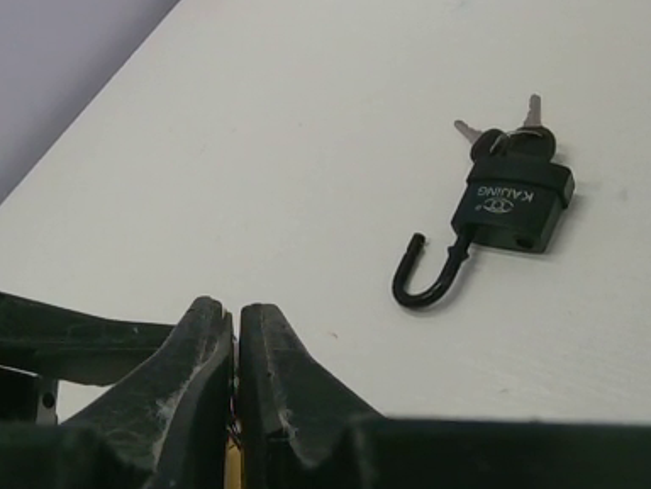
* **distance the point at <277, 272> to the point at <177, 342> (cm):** 35.1
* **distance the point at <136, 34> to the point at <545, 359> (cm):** 72.1
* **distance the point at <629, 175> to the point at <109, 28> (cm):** 67.5
